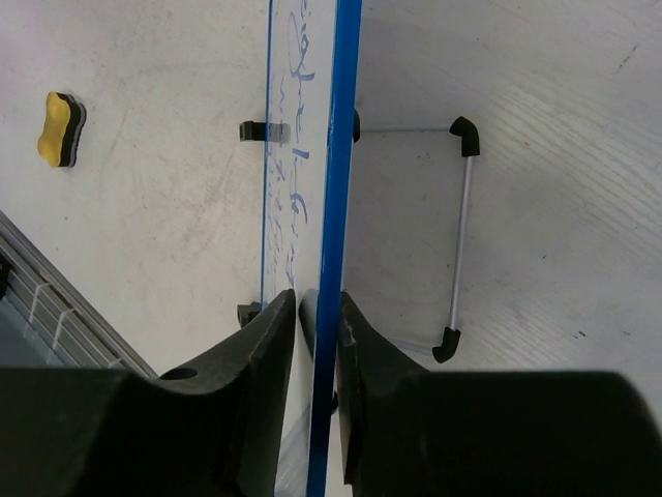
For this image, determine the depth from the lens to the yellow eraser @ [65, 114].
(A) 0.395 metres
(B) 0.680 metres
(A)

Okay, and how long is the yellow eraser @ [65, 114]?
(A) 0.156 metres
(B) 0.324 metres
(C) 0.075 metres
(C)

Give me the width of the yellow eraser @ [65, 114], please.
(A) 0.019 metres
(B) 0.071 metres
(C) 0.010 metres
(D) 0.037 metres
(D)

